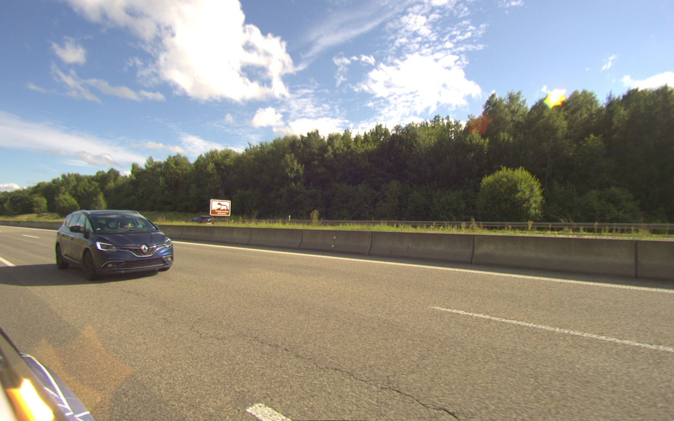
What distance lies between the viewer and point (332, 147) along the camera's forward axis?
69.3 metres

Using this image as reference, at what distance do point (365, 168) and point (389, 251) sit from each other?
157 feet

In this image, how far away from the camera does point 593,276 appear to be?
25.6ft

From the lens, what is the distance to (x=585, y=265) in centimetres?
808

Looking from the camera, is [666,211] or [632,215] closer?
[632,215]

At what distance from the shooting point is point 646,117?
1641 inches

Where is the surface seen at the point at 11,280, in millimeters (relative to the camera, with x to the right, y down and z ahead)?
(-7646, 1662, 8366)

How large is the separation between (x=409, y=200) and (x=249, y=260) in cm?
4110

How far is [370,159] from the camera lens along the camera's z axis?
2395 inches

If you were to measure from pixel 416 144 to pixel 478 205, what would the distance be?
17.8m

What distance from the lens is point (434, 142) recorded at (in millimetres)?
50030

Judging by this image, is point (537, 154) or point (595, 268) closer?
point (595, 268)

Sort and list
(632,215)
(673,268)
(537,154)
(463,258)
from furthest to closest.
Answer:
1. (537,154)
2. (632,215)
3. (463,258)
4. (673,268)

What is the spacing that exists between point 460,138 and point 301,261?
144ft

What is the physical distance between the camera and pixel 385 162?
59253mm

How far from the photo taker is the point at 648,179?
130 feet

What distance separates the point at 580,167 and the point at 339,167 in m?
35.5

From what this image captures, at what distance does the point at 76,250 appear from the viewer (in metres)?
9.50

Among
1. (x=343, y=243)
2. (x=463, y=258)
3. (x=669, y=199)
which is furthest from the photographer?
(x=669, y=199)

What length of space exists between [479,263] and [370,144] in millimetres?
59899

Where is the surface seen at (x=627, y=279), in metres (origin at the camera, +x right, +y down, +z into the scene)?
(6.26, 1.44, 7.41)

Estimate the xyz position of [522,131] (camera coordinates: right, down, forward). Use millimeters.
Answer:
(28220, -11225, 51832)

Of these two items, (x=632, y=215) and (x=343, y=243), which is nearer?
(x=343, y=243)
